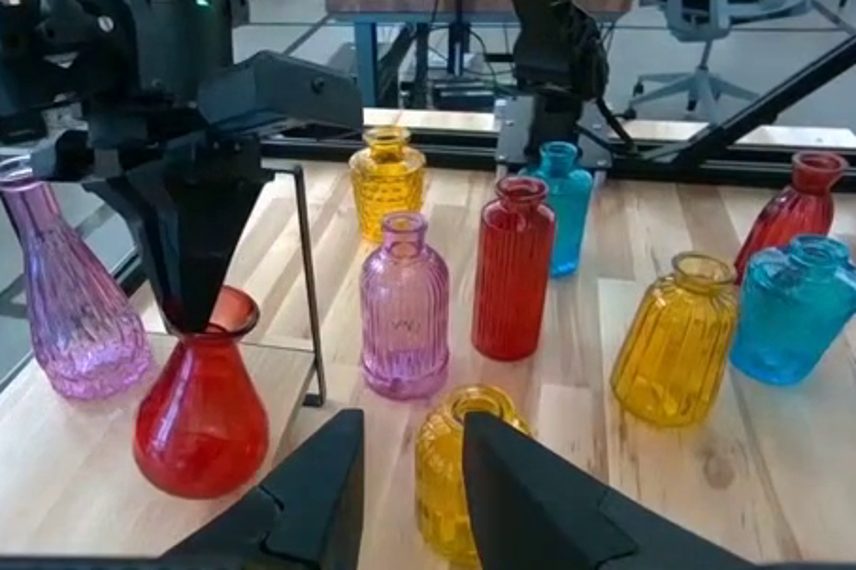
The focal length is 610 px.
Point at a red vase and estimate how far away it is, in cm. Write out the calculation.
Pixel: (200, 419)
Endpoints: (149, 392), (255, 392)
Span in the image = 255 - 149 = 106 px
True span ≈ 5.1 cm
Distance = focal length · true span / span in the image = 610 · 5.1 / 106 = 29.3 cm
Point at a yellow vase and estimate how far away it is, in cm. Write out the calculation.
Pixel: (670, 367)
Endpoints: (651, 422), (706, 257)
Span in the image = √((706 - 651)² + (422 - 257)²) = 174 px
True span ≈ 11.3 cm
Distance = focal length · true span / span in the image = 610 · 11.3 / 174 = 39.6 cm
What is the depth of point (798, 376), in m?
0.426
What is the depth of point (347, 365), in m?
0.471
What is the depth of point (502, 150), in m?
0.709
